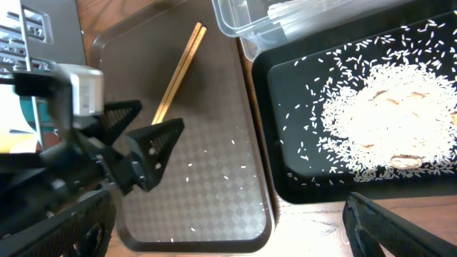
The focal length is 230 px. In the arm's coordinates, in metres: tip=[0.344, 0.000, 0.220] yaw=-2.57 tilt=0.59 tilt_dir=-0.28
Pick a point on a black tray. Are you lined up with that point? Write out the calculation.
Black tray: at (280, 82)
Going straight down, the gripper lands at: (297, 155)
Gap right in the image ≈ -0.024 m
Gap up in the image ≈ 0.098 m
Image right, in the arm's axes = (cos(yaw), sin(yaw)) = (cos(-2.57), sin(-2.57)) = (-0.841, -0.541)
Image up, in the arm's axes = (-sin(yaw), cos(yaw)) = (0.541, -0.841)
Move = gap right · image right + gap up · image up = -0.024 · (-0.841, -0.541) + 0.098 · (0.541, -0.841) = (0.073, -0.069) m
Goal = tip + move = (0.344, 0.000) + (0.073, -0.069) = (0.417, -0.069) m
Length of the move = √(0.073² + (-0.069)²) = 0.100 m
Lined up (within 0.02 m)? 0.100 ≥ 0.02, so no
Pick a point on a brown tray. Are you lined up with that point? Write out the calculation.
Brown tray: at (216, 205)
Going straight down, the gripper lands at: (297, 155)
Gap right in the image ≈ -0.119 m
Gap up in the image ≈ -0.083 m
Image right, in the arm's axes = (cos(yaw), sin(yaw)) = (cos(-2.57), sin(-2.57)) = (-0.841, -0.541)
Image up, in the arm's axes = (-sin(yaw), cos(yaw)) = (0.541, -0.841)
Move = gap right · image right + gap up · image up = -0.119 · (-0.841, -0.541) + (-0.083) · (0.541, -0.841) = (0.055, 0.134) m
Goal = tip + move = (0.344, 0.000) + (0.055, 0.134) = (0.399, 0.134) m
Length of the move = √(0.055² + 0.134²) = 0.145 m
Lined up (within 0.02 m)? 0.145 ≥ 0.02, so no
